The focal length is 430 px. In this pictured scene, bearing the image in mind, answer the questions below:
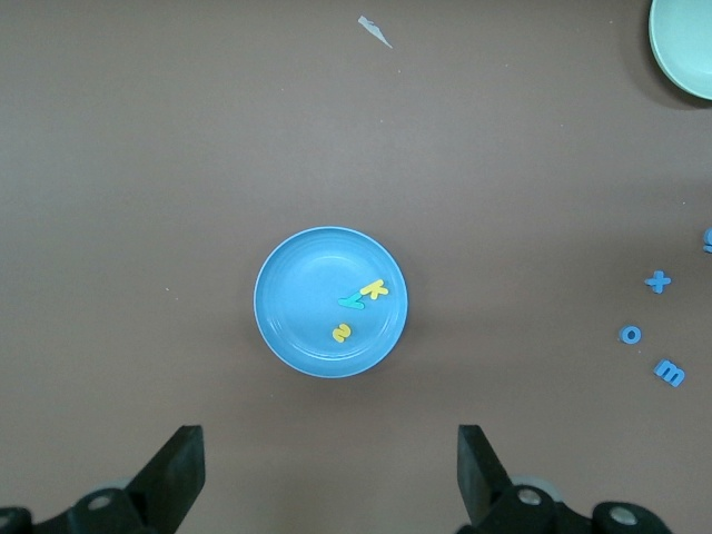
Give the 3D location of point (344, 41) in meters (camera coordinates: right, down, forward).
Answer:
(-0.019, -0.290, 0.540)

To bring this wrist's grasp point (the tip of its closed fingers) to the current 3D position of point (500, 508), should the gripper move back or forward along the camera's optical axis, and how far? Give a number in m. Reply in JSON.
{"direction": "back", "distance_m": 0.062}

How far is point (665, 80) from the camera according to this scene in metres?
0.540

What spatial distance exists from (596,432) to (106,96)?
795 millimetres

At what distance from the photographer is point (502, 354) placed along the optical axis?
1.911ft

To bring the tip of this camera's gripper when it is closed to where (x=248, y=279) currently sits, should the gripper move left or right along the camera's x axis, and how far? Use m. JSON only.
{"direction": "left", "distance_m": 0.138}

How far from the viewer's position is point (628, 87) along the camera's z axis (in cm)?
54.1

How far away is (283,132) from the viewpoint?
0.553 metres

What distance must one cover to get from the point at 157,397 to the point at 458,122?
549mm

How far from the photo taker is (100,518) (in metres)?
0.097

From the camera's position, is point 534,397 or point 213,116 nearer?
point 213,116

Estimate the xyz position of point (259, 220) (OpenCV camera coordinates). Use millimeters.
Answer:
(-131, -67, 567)

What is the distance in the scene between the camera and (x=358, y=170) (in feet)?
1.830

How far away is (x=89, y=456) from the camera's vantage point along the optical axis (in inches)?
23.86

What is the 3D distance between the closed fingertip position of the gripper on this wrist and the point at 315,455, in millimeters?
482

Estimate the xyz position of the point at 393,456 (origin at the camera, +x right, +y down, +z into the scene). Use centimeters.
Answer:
(4.7, 25.8, 60.0)

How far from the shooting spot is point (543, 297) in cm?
57.3

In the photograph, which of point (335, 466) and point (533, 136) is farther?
point (335, 466)

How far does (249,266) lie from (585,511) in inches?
22.85

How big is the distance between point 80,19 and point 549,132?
0.612 metres

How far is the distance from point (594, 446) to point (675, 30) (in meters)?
0.546

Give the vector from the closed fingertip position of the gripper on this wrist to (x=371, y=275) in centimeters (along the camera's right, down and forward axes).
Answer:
(2.5, -5.8, 40.1)

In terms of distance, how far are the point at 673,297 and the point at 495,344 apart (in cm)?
24.5

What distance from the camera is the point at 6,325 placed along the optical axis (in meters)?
0.587
